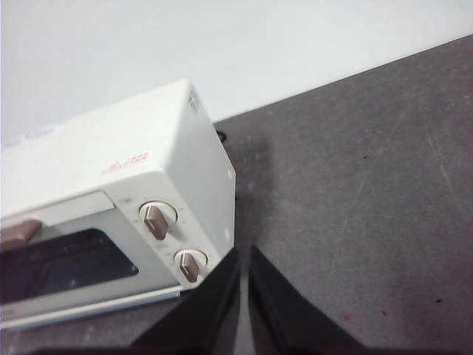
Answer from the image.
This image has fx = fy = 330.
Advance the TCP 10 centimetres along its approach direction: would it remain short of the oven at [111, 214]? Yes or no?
Yes
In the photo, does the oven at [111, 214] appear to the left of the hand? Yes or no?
Yes
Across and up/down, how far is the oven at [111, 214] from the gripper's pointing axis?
Left: 12.7 centimetres, then down: 7.9 centimetres
